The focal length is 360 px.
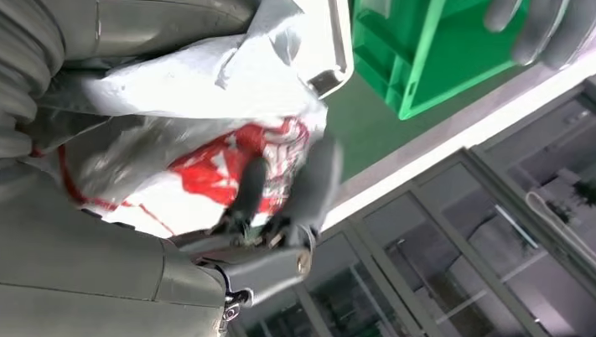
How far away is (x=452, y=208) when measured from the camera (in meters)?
2.642

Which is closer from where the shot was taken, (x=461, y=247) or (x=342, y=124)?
(x=342, y=124)

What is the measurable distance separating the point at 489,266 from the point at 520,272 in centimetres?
17.3

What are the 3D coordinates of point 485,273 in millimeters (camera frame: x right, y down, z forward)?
(1210, 680, 2413)

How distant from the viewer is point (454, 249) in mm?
2538

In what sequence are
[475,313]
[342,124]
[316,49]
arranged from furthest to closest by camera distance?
[475,313] → [342,124] → [316,49]

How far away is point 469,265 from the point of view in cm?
247.8

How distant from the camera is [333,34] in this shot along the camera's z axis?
0.331 meters

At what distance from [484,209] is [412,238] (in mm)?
517

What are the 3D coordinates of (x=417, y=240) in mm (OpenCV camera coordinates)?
(848, 510, 2632)

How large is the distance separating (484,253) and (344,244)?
0.929 metres

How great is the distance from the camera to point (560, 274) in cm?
230.9

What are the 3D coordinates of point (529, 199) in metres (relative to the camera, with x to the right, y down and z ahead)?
(1.437, 0.190, 2.332)

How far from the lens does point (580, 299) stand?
2.234m

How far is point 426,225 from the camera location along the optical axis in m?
2.654

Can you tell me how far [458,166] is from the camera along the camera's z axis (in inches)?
108.52

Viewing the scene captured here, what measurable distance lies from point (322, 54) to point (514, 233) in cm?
260.3

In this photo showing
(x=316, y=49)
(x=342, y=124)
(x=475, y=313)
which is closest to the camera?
(x=316, y=49)

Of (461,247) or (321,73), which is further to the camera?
(461,247)

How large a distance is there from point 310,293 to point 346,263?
1.124ft

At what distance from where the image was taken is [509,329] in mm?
2283

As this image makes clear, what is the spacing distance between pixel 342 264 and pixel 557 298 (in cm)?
130.2
